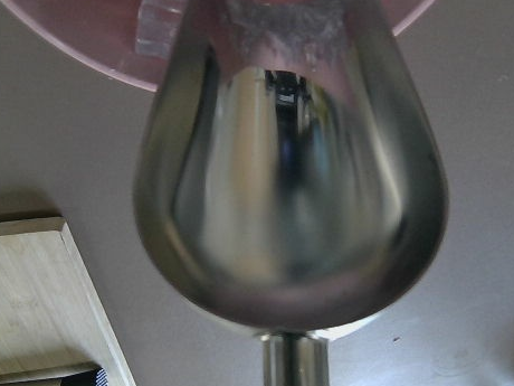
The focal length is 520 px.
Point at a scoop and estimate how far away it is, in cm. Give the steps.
Pixel: (289, 184)
Endpoints: (150, 255), (435, 249)
Size in the image = sqrt((435 - 150)^2 + (255 - 249)^2) = 285 px
Physical size ≈ 7.4 cm
Depth = focal length * physical size / size in the image = 520 * 7.4 / 285 = 13.5 cm
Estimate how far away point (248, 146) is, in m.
0.133
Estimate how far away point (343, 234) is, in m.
0.126
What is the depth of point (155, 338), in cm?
48.4
